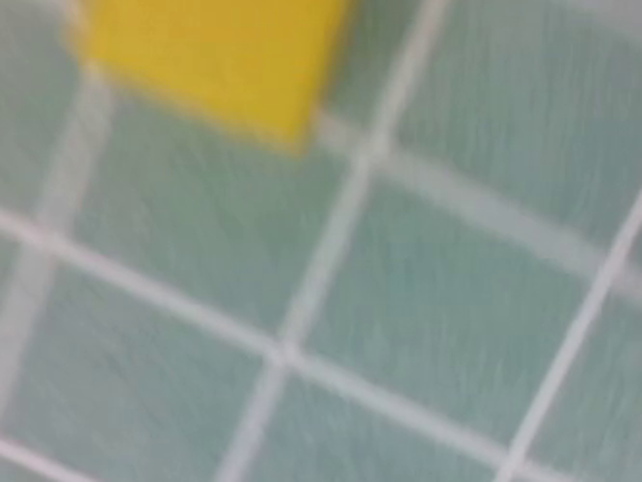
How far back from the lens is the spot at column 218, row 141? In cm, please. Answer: It's roughly 21.3 cm from the lens.
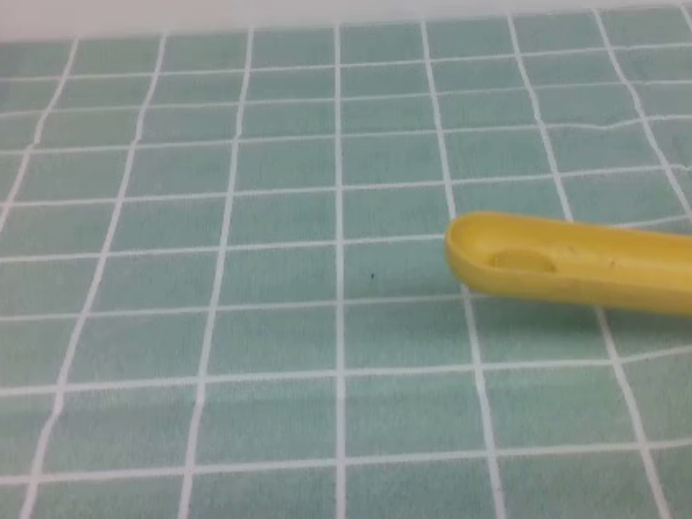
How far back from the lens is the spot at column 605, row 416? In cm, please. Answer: It's roughly 32.7 cm from the lens.
